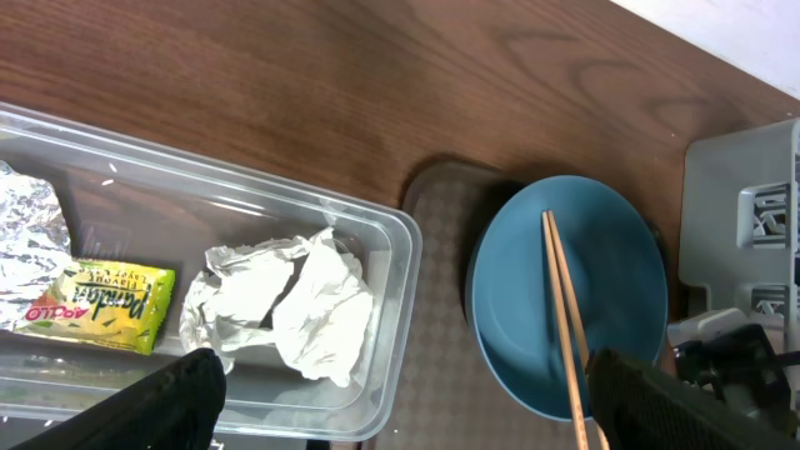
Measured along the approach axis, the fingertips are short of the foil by 150 millimetres.
